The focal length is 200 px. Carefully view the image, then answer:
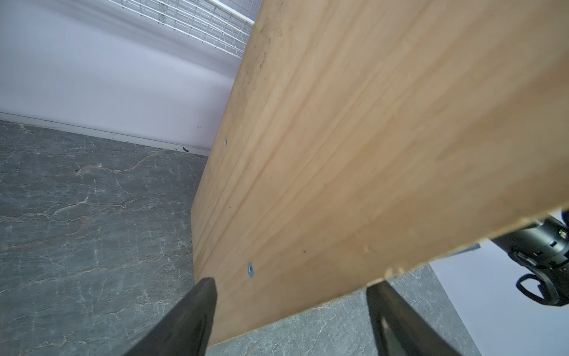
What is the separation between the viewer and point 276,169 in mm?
133

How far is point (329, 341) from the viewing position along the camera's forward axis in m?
0.36

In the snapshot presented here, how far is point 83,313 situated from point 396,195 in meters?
0.36

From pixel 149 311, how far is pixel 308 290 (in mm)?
280

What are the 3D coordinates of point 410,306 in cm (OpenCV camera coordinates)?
(4.4, 4.4, 7.2)

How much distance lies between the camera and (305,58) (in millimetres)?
114

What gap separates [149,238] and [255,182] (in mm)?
262

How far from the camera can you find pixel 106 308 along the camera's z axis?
0.25m

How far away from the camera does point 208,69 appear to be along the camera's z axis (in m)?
0.36

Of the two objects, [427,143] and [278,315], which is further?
[278,315]

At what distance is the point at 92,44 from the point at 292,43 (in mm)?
351

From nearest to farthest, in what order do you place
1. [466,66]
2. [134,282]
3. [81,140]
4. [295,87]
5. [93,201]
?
1. [466,66]
2. [295,87]
3. [134,282]
4. [93,201]
5. [81,140]

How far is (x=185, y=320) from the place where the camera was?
0.07 metres

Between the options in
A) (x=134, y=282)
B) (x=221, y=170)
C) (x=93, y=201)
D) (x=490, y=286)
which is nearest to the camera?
(x=221, y=170)

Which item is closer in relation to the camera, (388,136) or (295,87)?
(388,136)

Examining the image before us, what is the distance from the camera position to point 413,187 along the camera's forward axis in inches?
2.54

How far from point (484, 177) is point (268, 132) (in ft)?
0.39

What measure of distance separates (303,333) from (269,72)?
38.6 cm

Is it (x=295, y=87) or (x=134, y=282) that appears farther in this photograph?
(x=134, y=282)

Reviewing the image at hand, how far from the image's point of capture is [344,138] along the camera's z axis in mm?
88

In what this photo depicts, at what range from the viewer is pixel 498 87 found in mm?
50

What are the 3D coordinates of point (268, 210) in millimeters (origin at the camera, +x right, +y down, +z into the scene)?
(-13, 22, 139)

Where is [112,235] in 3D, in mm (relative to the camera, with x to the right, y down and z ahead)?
(-257, 82, 291)
